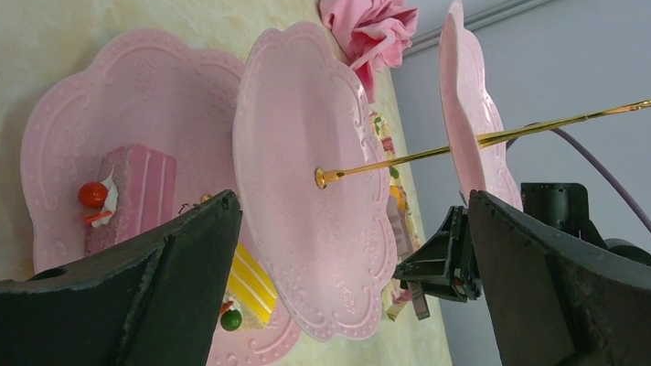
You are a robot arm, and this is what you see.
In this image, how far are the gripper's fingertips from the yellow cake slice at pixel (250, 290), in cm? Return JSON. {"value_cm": 17.1}
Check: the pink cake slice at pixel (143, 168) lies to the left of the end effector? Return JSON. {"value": true}
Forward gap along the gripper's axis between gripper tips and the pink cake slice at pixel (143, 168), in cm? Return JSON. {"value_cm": 5.7}
